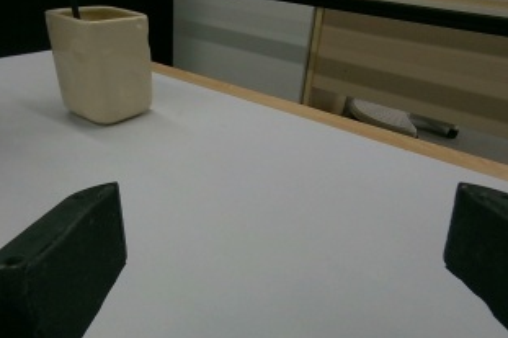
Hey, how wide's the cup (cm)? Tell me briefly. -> Looks like 9.6 cm.
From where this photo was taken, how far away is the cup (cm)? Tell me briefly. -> Around 34.2 cm.
